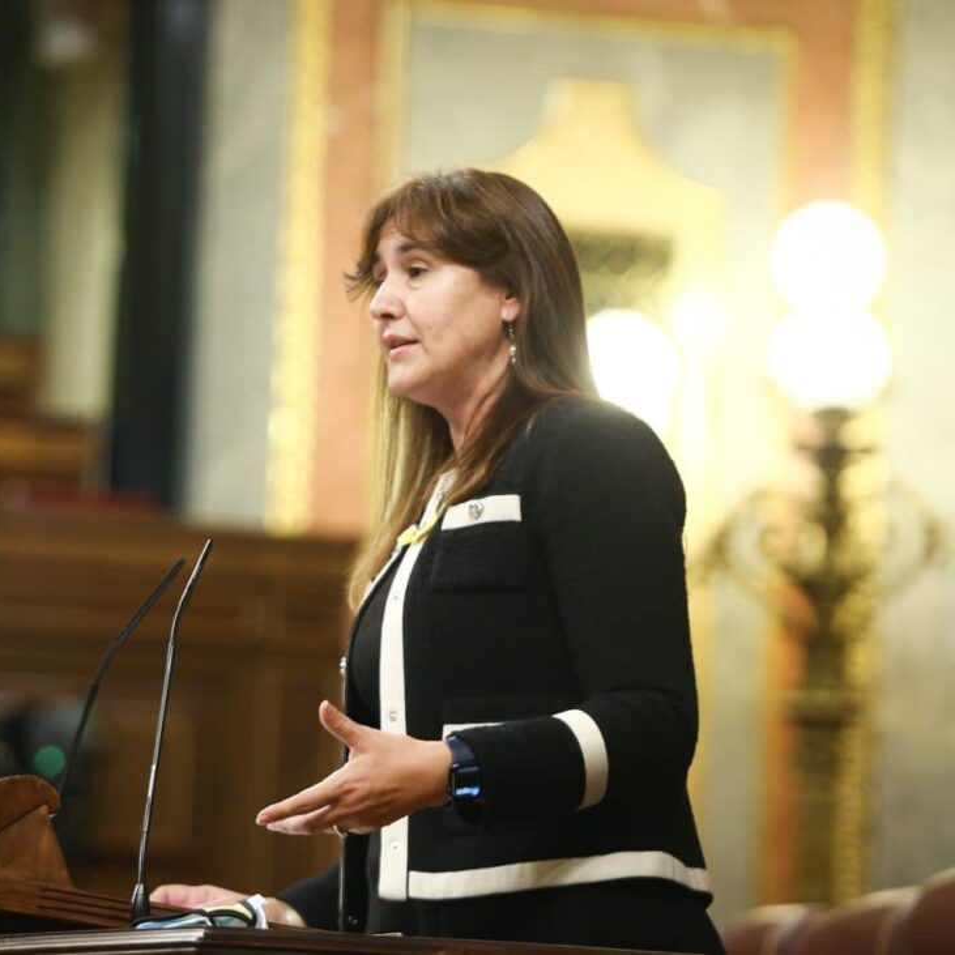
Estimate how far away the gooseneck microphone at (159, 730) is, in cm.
703.4
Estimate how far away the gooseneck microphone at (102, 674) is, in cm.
729.7
